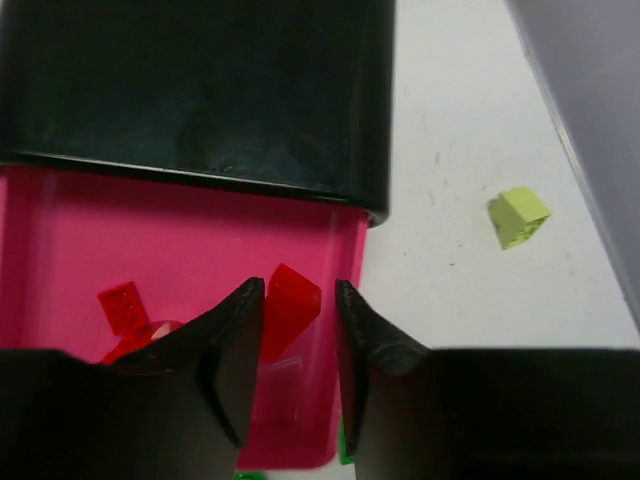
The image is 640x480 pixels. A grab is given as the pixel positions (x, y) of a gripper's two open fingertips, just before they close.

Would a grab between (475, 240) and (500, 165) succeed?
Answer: No

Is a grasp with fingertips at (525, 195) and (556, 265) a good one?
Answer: No

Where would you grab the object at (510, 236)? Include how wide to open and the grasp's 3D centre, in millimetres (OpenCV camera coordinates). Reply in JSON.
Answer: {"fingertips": [[502, 186], [525, 243]], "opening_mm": 62, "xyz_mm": [206, -30, 400]}

